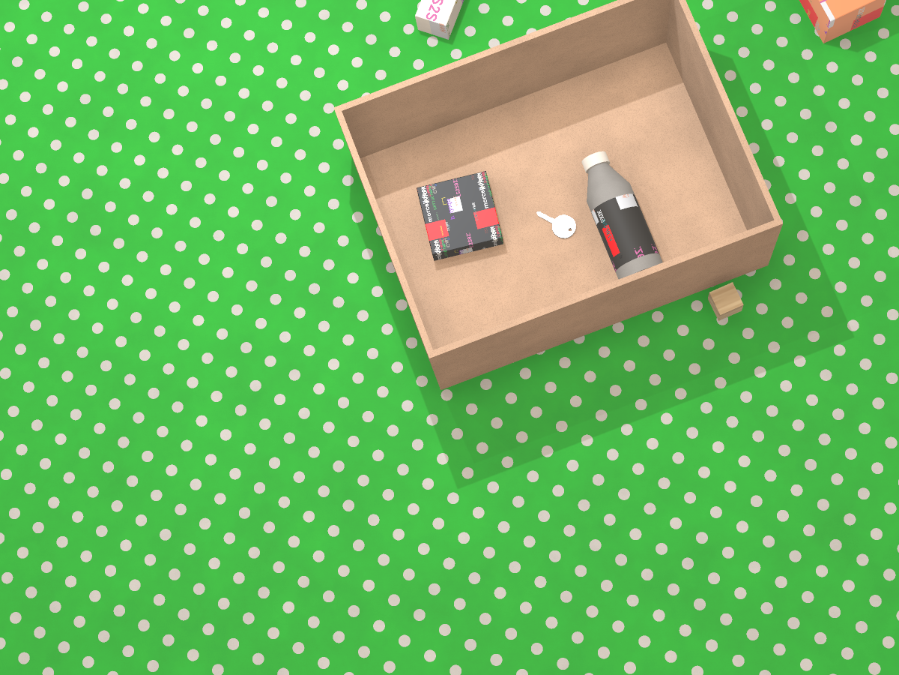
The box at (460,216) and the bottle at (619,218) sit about 0.2 meters from each other.
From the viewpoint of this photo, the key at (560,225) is 2.2 meters away.
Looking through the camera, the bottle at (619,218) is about 2.2 meters away.
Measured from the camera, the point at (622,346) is 2.2 meters away.
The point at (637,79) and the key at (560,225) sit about 0.2 meters from each other.
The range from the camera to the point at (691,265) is 2.1 meters.
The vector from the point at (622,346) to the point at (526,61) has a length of 0.3 meters.
